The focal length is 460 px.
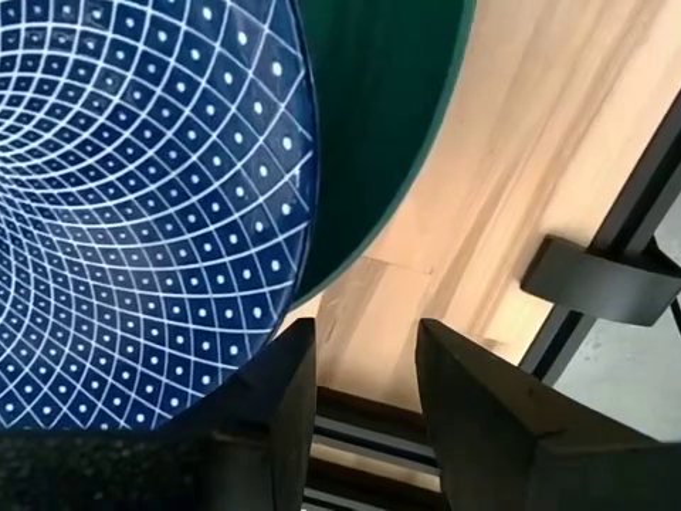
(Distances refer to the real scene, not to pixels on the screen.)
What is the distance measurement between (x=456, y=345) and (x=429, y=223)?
0.109 m

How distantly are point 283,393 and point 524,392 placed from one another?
0.118 ft

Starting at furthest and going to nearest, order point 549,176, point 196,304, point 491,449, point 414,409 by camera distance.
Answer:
point 414,409 → point 549,176 → point 196,304 → point 491,449

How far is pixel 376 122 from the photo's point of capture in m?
0.136

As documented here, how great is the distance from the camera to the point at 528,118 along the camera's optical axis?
171 mm

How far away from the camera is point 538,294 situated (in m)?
0.197

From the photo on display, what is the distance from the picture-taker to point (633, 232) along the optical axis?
18.7 centimetres

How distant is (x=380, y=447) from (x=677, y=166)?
17.6cm

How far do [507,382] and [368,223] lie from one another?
0.072 metres

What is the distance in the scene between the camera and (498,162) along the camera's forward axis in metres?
0.179

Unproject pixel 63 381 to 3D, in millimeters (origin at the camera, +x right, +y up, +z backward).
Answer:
(-89, -40, -141)

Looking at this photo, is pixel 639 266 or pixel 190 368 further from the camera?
pixel 639 266

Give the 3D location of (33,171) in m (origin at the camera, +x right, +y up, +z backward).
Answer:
(-0.084, 0.023, -0.120)

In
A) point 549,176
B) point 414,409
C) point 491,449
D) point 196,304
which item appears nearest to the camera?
point 491,449

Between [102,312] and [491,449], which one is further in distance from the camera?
[102,312]

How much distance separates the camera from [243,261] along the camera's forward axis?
117mm

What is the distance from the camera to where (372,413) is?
0.775 feet

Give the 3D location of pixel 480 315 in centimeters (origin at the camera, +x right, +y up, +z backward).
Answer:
(6.2, -2.7, -21.0)

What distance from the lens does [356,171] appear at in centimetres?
14.2

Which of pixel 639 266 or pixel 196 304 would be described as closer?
pixel 196 304

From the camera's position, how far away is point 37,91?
0.364 feet

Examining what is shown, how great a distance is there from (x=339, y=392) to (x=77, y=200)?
16.1 cm

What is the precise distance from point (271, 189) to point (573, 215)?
13.4 cm
